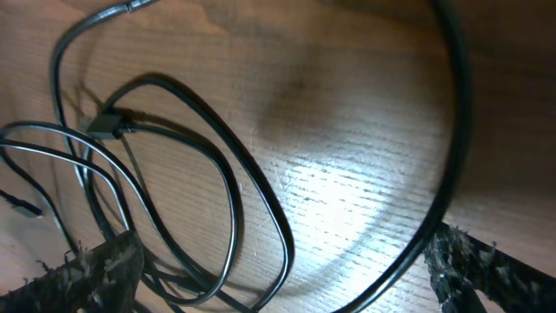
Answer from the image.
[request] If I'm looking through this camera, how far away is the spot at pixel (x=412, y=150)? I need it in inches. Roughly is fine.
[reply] 4 in
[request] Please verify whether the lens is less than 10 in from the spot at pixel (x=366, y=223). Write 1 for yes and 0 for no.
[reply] 1
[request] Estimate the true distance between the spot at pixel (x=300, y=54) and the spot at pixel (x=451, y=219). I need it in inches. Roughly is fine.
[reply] 3 in
